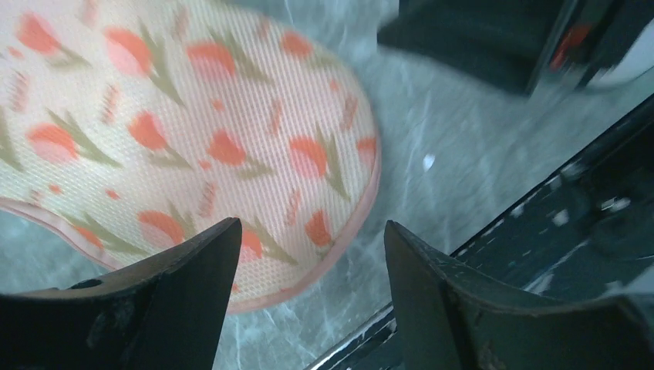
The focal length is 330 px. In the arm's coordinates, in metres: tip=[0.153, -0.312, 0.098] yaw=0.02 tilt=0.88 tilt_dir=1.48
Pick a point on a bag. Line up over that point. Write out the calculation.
Bag: at (178, 131)
Where the gripper would land: (304, 214)
Gap right in the picture ≈ -0.073 m
Gap up in the picture ≈ 0.047 m
Picture right, in the arm's axes = (cos(yaw), sin(yaw)) = (cos(0.02), sin(0.02)) = (1.000, 0.020)
Picture up, in the arm's axes = (-sin(yaw), cos(yaw)) = (-0.020, 1.000)
Move = gap right * picture right + gap up * picture up = -0.073 * (1.000, 0.020) + 0.047 * (-0.020, 1.000) = (-0.074, 0.046) m
New position = tip + move = (0.153, -0.312) + (-0.074, 0.046) = (0.079, -0.266) m
Distance to move = sqrt((-0.074)^2 + 0.046^2) = 0.087 m
Lined up before moving (within 0.02 m)? 0.087 >= 0.02, so no
